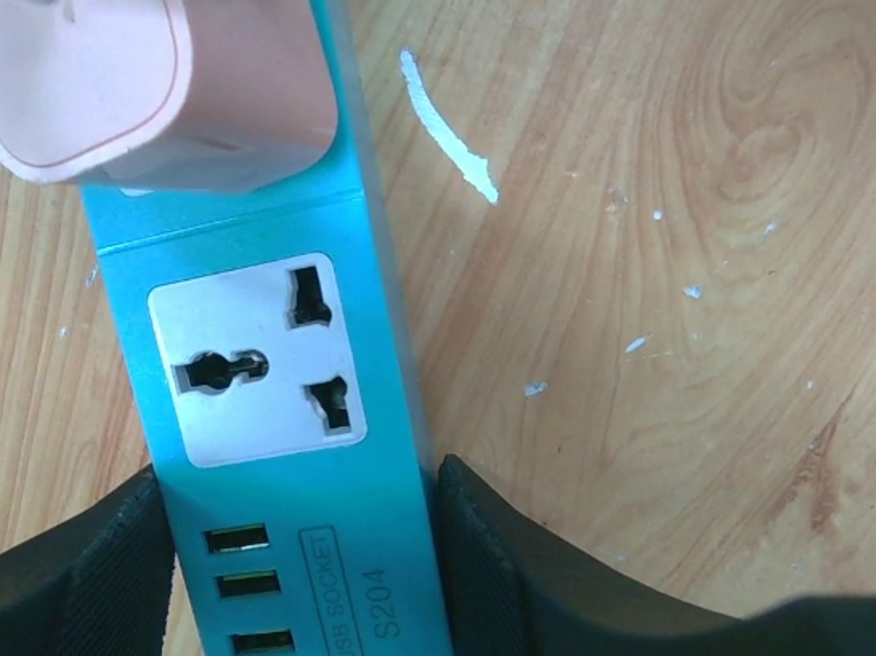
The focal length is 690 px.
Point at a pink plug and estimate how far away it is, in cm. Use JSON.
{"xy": [150, 95], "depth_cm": 6.9}
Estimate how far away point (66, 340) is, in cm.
16.7
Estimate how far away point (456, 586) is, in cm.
11.8
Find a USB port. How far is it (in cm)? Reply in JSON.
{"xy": [244, 538], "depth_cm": 13.0}
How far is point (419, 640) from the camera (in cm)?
12.8
